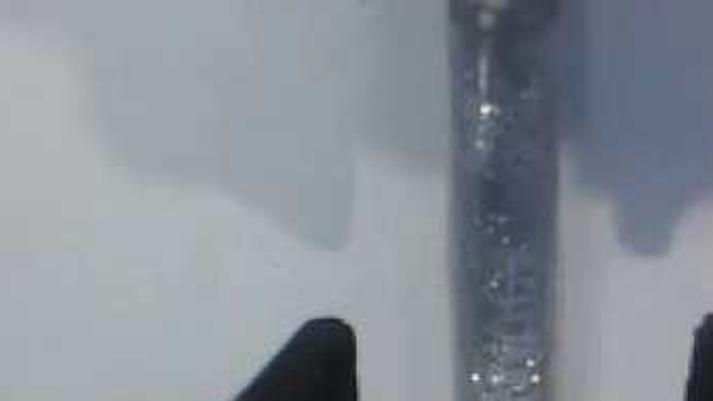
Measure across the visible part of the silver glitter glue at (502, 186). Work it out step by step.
Actual size ≈ 1.4 cm
Opposite edges: (452, 186), (557, 186)
Size in the image = 557 − 452 = 105 px
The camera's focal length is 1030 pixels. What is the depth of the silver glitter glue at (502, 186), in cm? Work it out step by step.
Depth = focal length × actual size ÷ size in the image = 1030 × 1.4 ÷ 105 = 13.7 cm
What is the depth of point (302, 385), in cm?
9.9
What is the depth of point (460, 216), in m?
0.142
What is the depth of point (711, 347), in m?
0.107
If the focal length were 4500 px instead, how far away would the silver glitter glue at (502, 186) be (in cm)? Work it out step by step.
Depth = focal length × actual size ÷ size in the image = 4500 × 1.4 ÷ 105 = 60.0 cm
